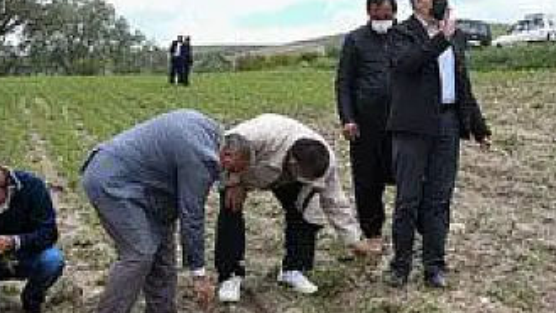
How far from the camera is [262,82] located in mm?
29600

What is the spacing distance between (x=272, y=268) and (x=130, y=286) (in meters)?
1.88

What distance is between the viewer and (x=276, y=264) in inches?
293

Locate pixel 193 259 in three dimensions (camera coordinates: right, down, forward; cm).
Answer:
(-42, 52, 545)

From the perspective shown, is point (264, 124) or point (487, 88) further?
point (487, 88)

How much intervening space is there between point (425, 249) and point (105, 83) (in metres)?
27.3

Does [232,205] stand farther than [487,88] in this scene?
No

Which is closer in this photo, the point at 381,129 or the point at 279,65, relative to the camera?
the point at 381,129

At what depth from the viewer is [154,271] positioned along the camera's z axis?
19.5ft

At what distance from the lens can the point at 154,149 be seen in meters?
5.66

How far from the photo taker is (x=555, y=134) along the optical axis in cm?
1370

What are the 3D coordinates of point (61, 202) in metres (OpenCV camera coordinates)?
(-2.07, 0.44, 10.56)

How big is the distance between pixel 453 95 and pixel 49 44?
7687cm

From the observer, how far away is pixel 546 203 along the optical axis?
30.0 feet

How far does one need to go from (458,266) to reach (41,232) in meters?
2.64

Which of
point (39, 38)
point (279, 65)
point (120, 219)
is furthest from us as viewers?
point (39, 38)

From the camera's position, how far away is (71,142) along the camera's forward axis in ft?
51.8

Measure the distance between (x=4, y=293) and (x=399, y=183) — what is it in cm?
263

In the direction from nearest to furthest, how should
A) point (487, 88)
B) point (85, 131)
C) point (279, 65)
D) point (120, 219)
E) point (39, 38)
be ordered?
point (120, 219), point (85, 131), point (487, 88), point (279, 65), point (39, 38)

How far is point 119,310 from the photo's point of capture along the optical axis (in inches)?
221

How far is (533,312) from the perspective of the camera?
5796 millimetres

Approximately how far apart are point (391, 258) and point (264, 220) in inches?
79.3

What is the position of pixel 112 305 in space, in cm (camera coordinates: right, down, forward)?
(-84, 76, 560)
